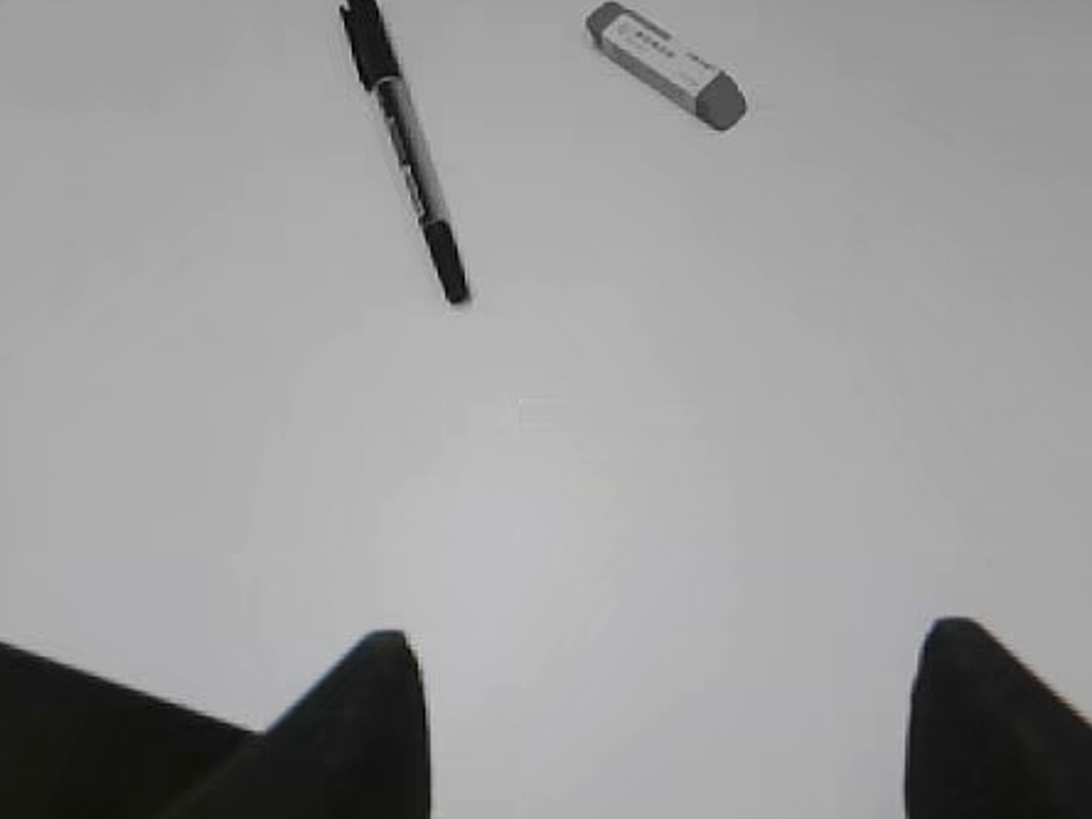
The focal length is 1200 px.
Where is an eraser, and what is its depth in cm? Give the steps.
Location: (665, 60)
Edges: (590, 13), (740, 116)
Apparent size = sqrt((740 - 590)**2 + (116 - 13)**2) = 182 px
Actual size ~ 6.7 cm
Depth = focal length * actual size / apparent size = 1200 * 6.7 / 182 = 44.2 cm
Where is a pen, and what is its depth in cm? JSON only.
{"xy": [407, 143], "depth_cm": 41.1}
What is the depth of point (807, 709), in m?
0.335
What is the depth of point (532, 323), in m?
0.388
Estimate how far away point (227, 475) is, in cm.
36.6
